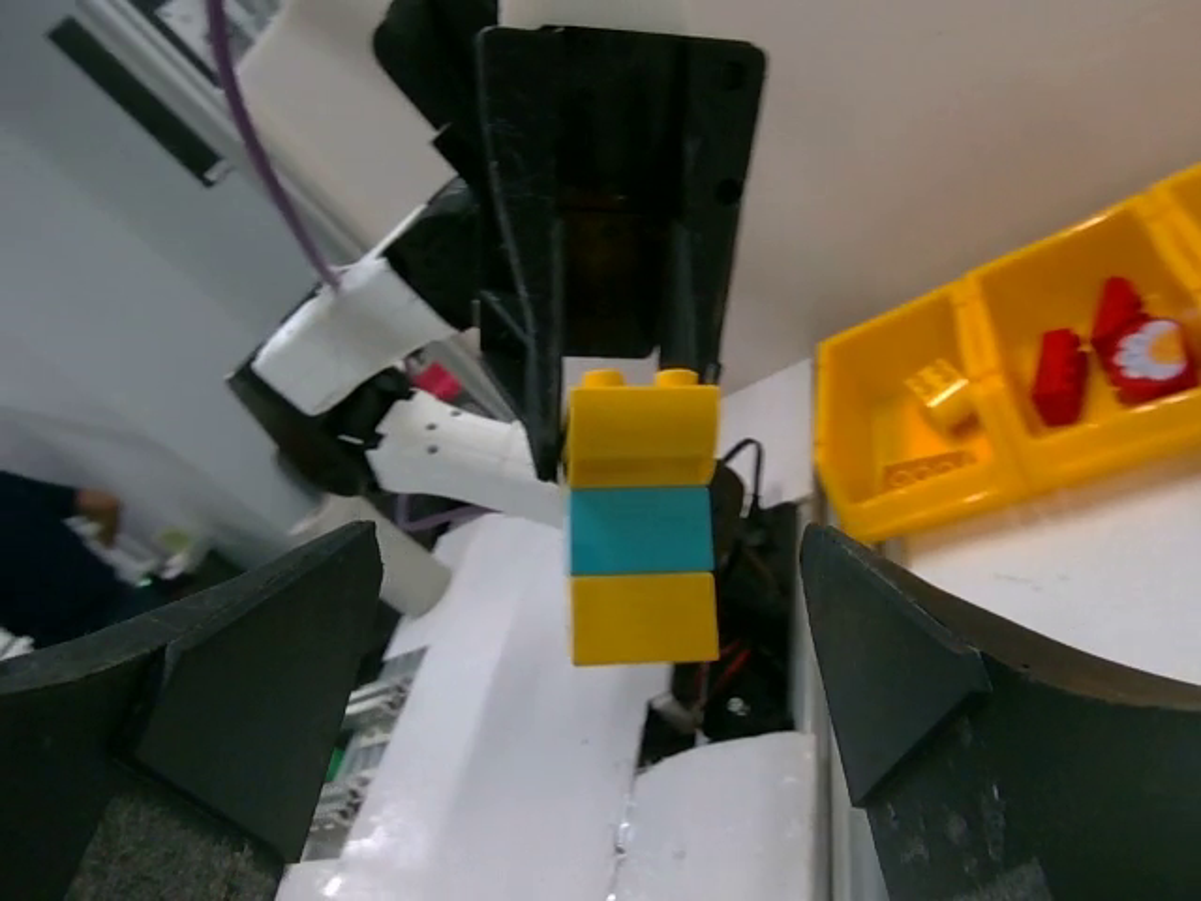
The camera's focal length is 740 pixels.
Suppose the yellow lego at (627, 618) slid a tiny bit left within the picture. Would its on-screen distance from the small yellow plastic brick at (941, 389) grow? Yes.
A scanner reads this picture one horizontal line at a time, beginning with the top line. Which of the yellow lego at (627, 618) or the small yellow plastic brick at (941, 389) does it reach first? The small yellow plastic brick.
After a 90-degree counterclockwise rotation of the image, is the yellow lego at (627, 618) positioned below or above the small yellow plastic brick at (941, 389)? Below.
If this photo were flipped upside down, would the yellow lego at (627, 618) appear above the small yellow plastic brick at (941, 389)? Yes.
After exchanging the positions of the small yellow plastic brick at (941, 389) and the yellow lego at (627, 618), would the camera see the yellow lego at (627, 618) as the nearer of the two? No.
